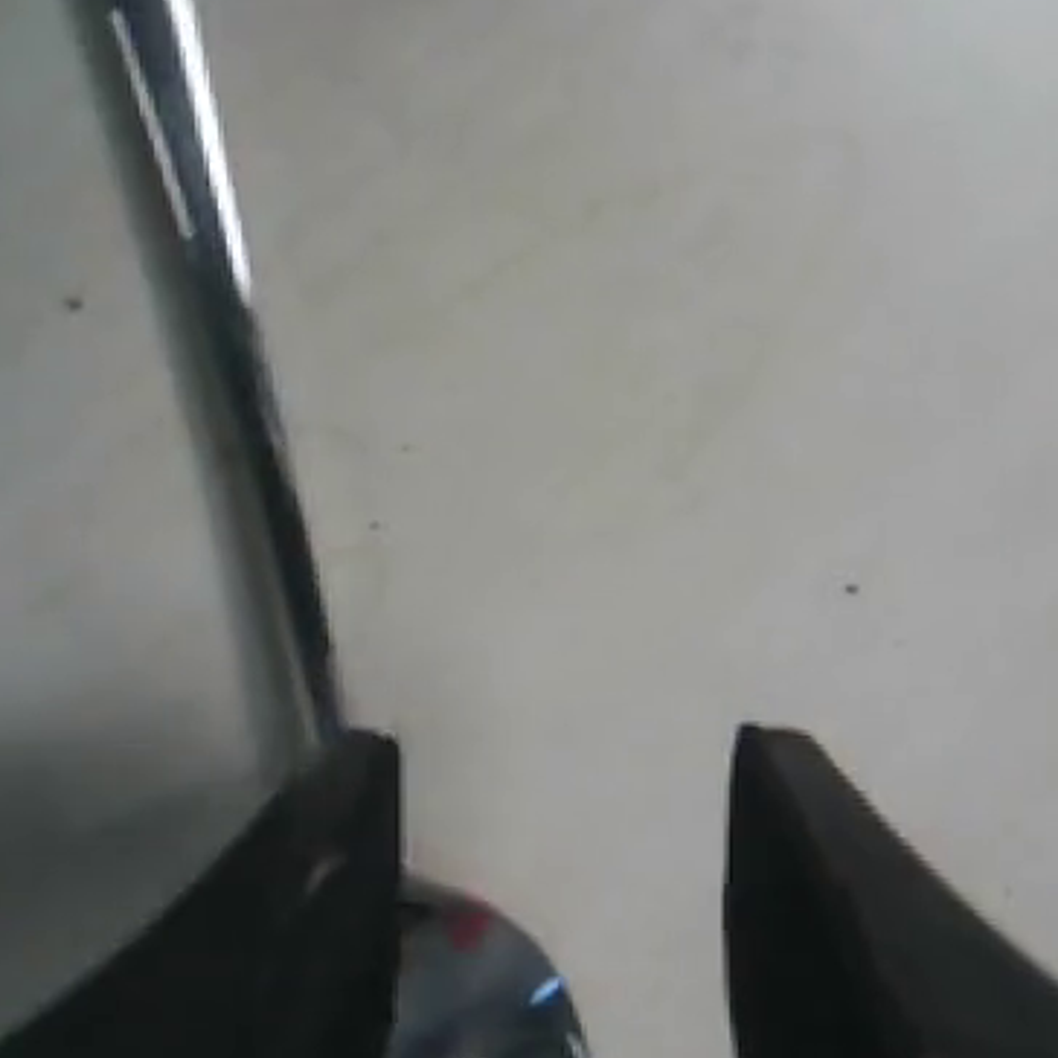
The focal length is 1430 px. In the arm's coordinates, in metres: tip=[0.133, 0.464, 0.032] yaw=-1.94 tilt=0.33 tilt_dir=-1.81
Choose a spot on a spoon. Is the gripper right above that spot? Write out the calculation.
Spoon: at (219, 280)
Going straight down, the gripper lands at: (455, 644)
Offset right in the image ≈ -0.023 m
Offset up in the image ≈ 0.040 m
Image right, in the arm's axes = (cos(yaw), sin(yaw)) = (cos(-1.94), sin(-1.94)) = (-0.361, -0.933)
Image up, in the arm's axes = (-sin(yaw), cos(yaw)) = (0.933, -0.361)
Move = offset right × image right + offset up × image up = -0.023 × (-0.361, -0.933) + 0.040 × (0.933, -0.361) = (0.046, 0.007) m
Target = tip + move = (0.133, 0.464) + (0.046, 0.007) = (0.179, 0.471) m
Distance to move = √(0.046² + 0.007²) = 0.047 m
Lined up (within 0.02 m)? 0.047 ≥ 0.02, so no
